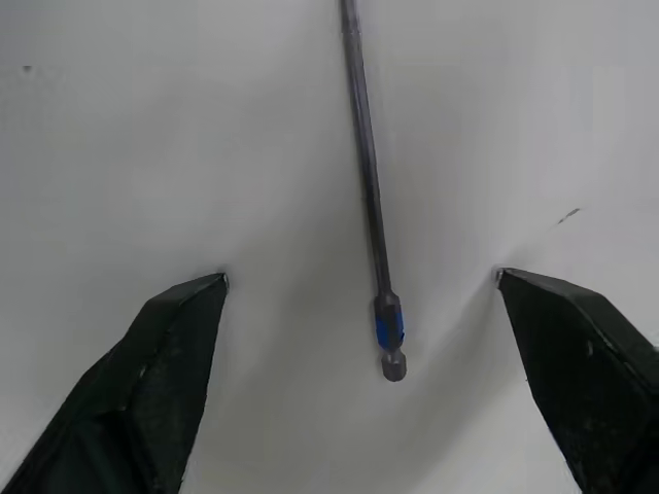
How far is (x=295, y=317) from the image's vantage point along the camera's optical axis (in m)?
0.104

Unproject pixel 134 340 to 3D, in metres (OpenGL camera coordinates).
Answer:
(-0.031, -0.015, -0.066)

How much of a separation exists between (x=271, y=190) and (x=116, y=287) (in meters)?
0.045

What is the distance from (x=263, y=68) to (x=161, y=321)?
0.179ft

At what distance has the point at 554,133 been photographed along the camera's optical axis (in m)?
0.094

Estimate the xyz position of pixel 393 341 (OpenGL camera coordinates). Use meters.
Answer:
(0.018, -0.025, -0.106)

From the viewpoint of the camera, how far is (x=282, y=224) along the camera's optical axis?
3.77 inches

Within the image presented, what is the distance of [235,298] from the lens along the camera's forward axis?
0.101 m

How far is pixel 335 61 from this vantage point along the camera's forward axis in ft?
0.280

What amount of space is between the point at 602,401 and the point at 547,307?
0.067 ft

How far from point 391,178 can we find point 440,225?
0.017 metres

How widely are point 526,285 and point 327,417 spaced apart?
0.212 ft

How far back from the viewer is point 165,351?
0.066 metres

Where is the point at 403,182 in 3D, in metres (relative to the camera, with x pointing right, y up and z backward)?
(0.018, 0.015, -0.095)

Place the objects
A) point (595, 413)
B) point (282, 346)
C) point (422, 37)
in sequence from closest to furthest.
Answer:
1. point (595, 413)
2. point (422, 37)
3. point (282, 346)

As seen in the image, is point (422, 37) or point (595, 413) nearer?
point (595, 413)

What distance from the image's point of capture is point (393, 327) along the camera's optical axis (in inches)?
4.14

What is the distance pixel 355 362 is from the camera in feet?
0.359

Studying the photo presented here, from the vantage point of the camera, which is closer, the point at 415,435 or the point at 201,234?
the point at 201,234

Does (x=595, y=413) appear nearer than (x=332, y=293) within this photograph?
Yes

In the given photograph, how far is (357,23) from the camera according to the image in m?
0.083

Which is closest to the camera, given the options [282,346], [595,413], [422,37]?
[595,413]

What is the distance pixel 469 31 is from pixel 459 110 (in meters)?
0.016
